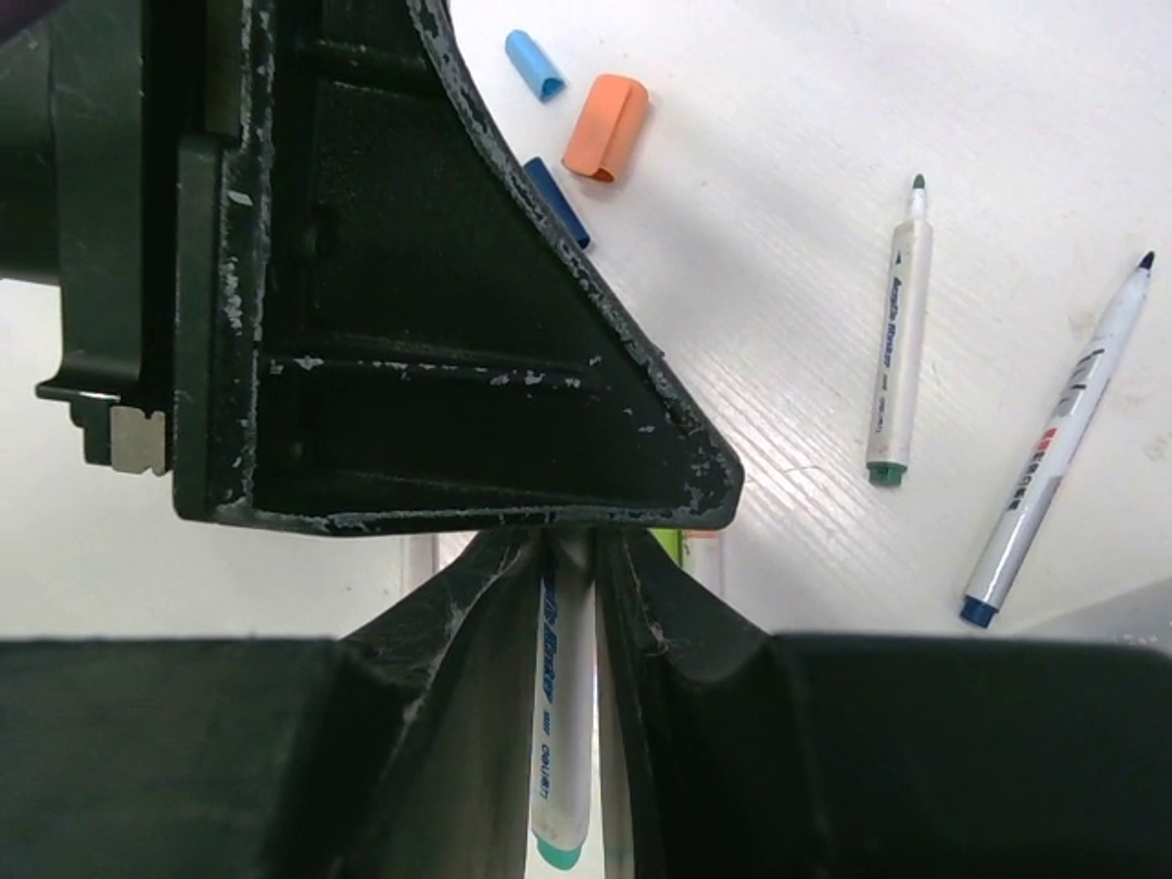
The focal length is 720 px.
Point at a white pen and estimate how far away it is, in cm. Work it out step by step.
Position in the image: (1048, 466)
Opposite edges: (971, 622), (1151, 254)
Span in the image = √((1151 − 971)² + (622 − 254)²) = 410 px
Actual span ≈ 13.5 cm
Depth = focal length × actual span / span in the image = 720 × 13.5 / 410 = 23.7 cm
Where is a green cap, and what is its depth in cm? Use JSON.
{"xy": [885, 475], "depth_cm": 23.9}
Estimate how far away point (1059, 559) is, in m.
0.231
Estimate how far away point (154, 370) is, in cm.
9.5
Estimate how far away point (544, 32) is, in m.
0.308
